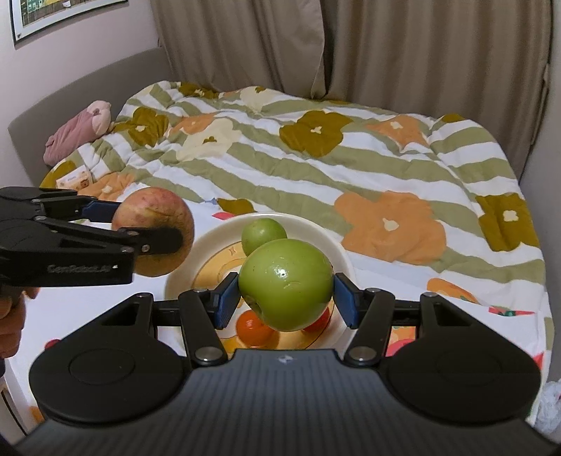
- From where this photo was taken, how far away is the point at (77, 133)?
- 0.845 metres.
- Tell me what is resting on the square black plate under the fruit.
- The plate is round and pale rather than square and black, and it has several pieces of fruit on it.
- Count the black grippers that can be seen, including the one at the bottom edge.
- There are two black grippers in view.
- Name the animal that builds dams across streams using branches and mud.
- The beaver.
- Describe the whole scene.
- A black gripper reaches over a table with a fruit-print cloth, where a plate holds several pieces of fruit. Another black gripper on the left is holding a round brownish fruit. Behind the table is a bed with a striped, flowered cover, in front of closed curtains.
